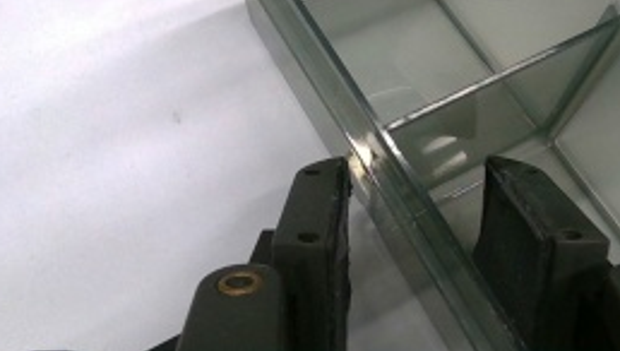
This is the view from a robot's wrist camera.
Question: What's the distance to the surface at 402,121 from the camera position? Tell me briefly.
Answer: The camera sees the surface at 402,121 at a depth of 7.5 cm.

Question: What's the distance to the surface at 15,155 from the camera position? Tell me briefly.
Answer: The camera sees the surface at 15,155 at a depth of 12.6 cm.

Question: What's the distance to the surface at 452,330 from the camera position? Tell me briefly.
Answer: The camera sees the surface at 452,330 at a depth of 9.5 cm.

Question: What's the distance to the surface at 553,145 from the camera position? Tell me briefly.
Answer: The camera sees the surface at 553,145 at a depth of 11.5 cm.

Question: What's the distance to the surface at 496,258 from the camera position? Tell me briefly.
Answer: The camera sees the surface at 496,258 at a depth of 8.5 cm.

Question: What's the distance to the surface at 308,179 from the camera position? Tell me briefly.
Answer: The camera sees the surface at 308,179 at a depth of 8.8 cm.

